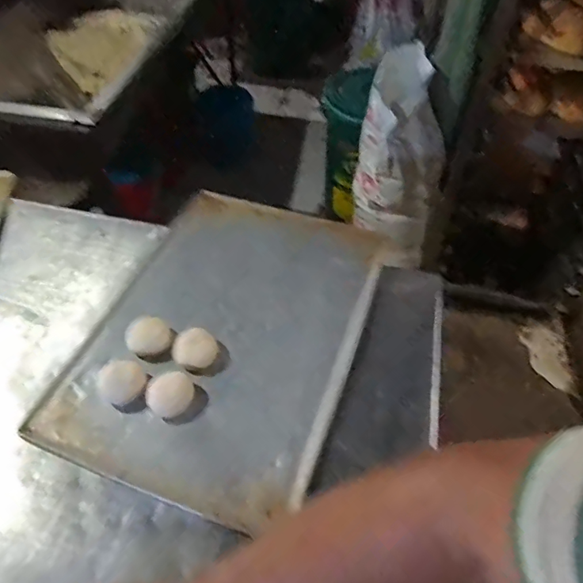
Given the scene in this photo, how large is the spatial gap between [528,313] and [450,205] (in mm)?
477

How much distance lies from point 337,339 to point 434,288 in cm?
18.3

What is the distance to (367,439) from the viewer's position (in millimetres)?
508

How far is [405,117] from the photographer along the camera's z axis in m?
1.286

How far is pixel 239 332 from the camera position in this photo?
2.014 feet

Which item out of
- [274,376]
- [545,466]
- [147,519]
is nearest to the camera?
[545,466]

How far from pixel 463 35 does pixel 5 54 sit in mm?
1435

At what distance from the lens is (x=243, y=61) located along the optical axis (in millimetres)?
2566

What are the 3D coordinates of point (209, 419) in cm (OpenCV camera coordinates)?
(-9.6, 14.8, 53.4)

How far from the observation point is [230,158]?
2.460m

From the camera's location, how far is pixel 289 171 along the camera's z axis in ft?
8.274

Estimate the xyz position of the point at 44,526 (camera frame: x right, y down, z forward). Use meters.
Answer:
(-0.245, 0.233, 0.457)

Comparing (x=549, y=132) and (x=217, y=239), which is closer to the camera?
(x=217, y=239)

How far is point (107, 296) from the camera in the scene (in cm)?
64.7

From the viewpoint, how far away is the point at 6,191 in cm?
77.8

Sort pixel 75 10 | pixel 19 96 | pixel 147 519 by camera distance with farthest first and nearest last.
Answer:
pixel 75 10, pixel 19 96, pixel 147 519

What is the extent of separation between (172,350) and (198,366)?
0.040 m

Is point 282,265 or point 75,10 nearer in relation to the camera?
point 282,265

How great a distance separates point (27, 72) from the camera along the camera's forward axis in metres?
1.564

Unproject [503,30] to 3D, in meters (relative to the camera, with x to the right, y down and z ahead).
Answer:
(0.513, -0.631, 1.114)

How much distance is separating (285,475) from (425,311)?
30.6cm

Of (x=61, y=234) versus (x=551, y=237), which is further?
(x=551, y=237)

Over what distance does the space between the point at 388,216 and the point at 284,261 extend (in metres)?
0.898
